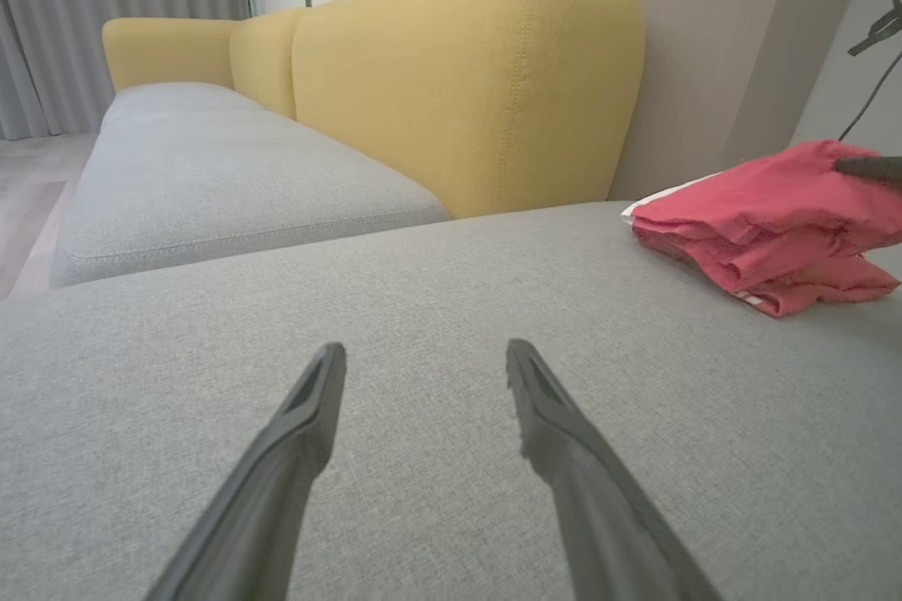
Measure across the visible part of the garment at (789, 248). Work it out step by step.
Actual span: about 13.2 cm
Edge pixels: (759, 158), (809, 304)
Span in the image = sqrt((809 - 759)^2 + (304 - 158)^2) = 154 px
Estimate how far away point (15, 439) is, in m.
0.184
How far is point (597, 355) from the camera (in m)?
0.259
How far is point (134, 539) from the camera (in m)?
0.152
